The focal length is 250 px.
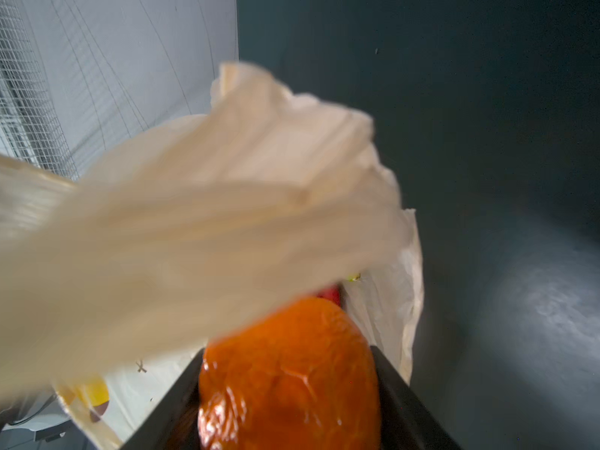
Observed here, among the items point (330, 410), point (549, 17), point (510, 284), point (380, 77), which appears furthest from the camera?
point (380, 77)

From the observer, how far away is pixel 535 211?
0.117 m

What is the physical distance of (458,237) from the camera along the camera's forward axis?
5.82 inches

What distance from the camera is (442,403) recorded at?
17.3 cm

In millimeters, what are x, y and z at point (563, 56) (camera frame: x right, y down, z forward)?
(97, -59, 102)

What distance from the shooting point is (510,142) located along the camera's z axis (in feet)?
0.395

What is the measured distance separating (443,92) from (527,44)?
0.115 ft

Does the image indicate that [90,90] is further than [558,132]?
Yes

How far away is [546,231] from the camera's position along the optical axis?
0.115 metres

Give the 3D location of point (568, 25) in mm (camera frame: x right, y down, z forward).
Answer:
(97, -68, 100)

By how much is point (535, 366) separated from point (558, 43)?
126 millimetres

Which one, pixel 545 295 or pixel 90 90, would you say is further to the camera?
pixel 90 90

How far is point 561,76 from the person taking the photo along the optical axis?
0.339 ft

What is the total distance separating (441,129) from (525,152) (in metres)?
0.040

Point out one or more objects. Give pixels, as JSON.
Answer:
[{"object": "orange", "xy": [290, 374]}]

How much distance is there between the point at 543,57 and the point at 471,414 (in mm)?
171

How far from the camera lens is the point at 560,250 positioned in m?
0.112

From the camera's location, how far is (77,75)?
1.384 ft
